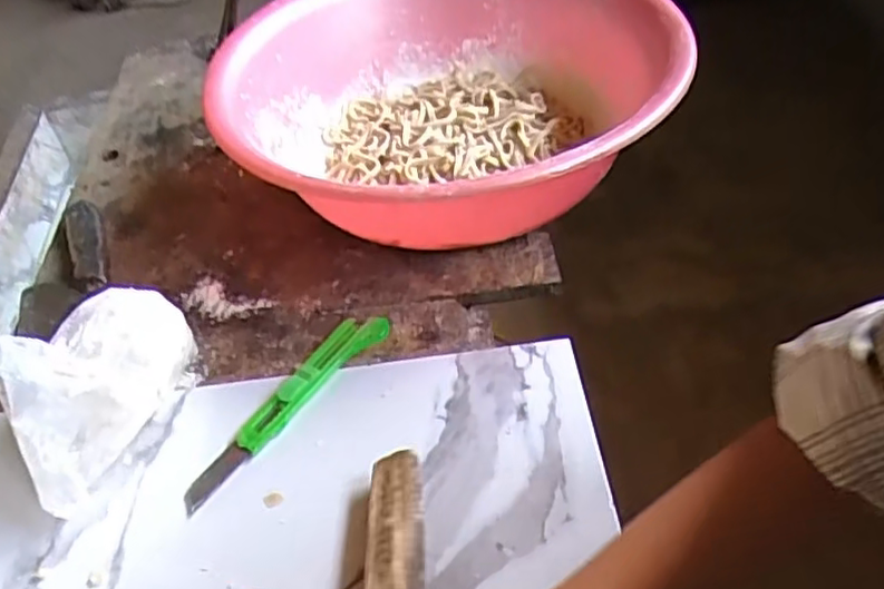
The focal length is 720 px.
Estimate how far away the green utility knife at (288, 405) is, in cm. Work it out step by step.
Edges: (184, 498), (384, 316)
Physical size parallel to the image plane ≈ 19.6 cm
Size in pixels = √((384 − 184)² + (498 − 316)²) = 270 px
Distance from the camera = focal length × physical size / size in pixels = 720 × 19.6 / 270 = 52.3 cm
